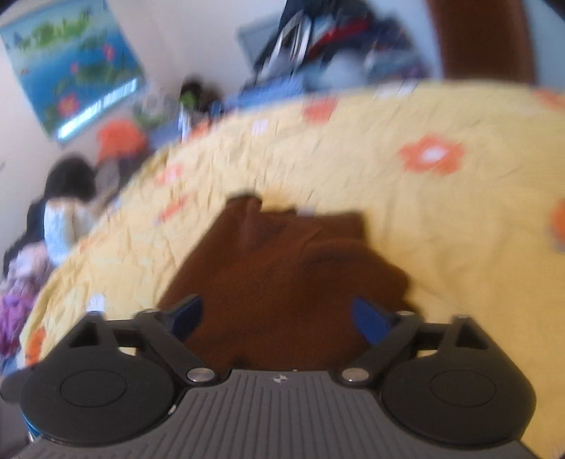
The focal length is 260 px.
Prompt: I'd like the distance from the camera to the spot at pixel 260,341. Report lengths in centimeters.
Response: 16.8cm.

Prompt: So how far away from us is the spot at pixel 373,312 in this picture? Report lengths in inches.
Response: 4.1in.

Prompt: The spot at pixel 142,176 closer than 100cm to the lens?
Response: Yes.

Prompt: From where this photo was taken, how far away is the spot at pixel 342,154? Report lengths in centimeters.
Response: 36.5cm.

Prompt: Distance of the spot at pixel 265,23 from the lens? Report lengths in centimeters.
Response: 174.5cm.

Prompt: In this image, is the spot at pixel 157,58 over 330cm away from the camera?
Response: No.

